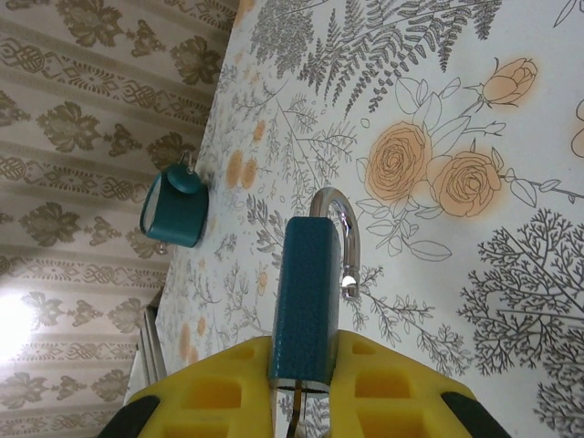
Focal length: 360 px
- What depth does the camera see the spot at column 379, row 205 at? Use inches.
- 7.0 inches
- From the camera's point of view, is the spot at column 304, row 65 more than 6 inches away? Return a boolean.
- True
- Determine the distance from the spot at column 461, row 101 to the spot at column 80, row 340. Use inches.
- 25.5 inches
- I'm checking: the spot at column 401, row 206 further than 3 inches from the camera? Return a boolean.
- True
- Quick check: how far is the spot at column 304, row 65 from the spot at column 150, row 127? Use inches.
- 13.1 inches
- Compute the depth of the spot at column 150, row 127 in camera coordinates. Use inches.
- 20.5 inches
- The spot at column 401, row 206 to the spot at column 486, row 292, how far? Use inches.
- 2.1 inches
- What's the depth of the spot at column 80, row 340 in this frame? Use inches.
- 22.7 inches
